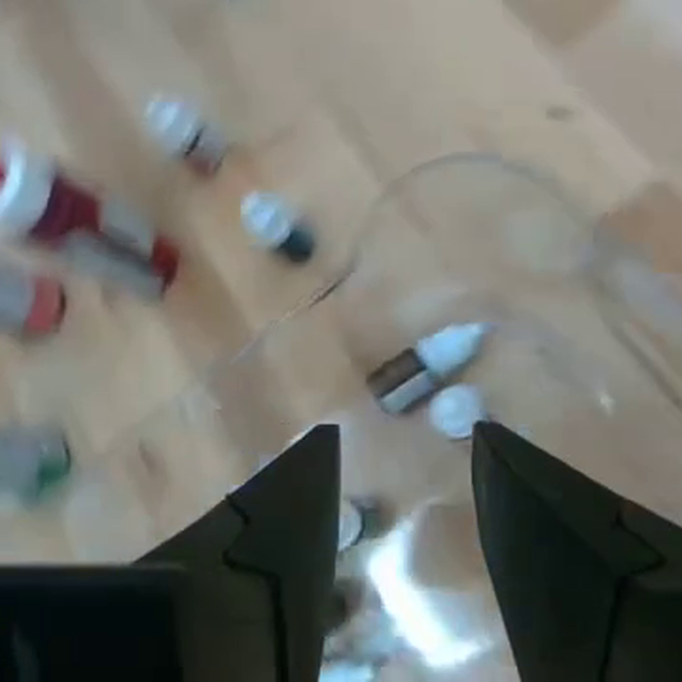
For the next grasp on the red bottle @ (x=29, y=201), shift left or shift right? left
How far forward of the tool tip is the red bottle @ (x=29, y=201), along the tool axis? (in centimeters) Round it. around 14 cm
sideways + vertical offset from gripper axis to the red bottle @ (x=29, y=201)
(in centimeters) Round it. left by 13 cm, up by 3 cm
